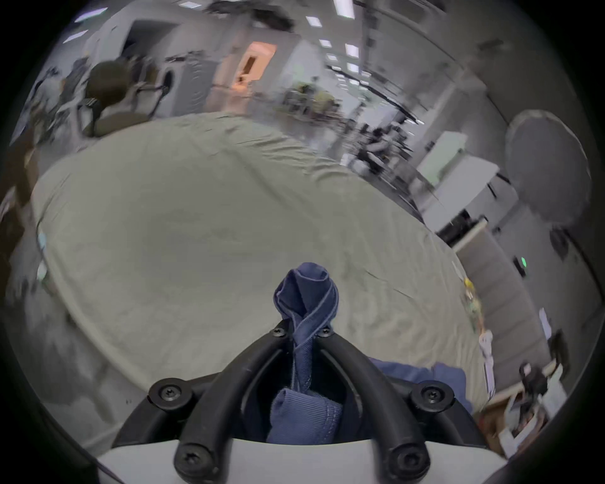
Compute the depth of point x=420, y=229 in camera coordinates.
[A] 2.51m
[B] 1.46m
[C] 0.85m
Answer: [C]
Is distance camera to point x=215, y=100 smaller than 7.1m?
[A] Yes
[B] No
Answer: [A]
Which is more close to camera, point x=339, y=286 or point x=388, y=133?
[A] point x=339, y=286
[B] point x=388, y=133
Answer: [A]
Tell me the distance from the camera to point x=407, y=159.
[A] 1.00m
[B] 2.25m
[C] 1.50m
[D] 3.36m
Answer: [D]
Which is further into the scene, point x=186, y=114 or point x=337, y=264?
[A] point x=337, y=264
[B] point x=186, y=114
Answer: [B]
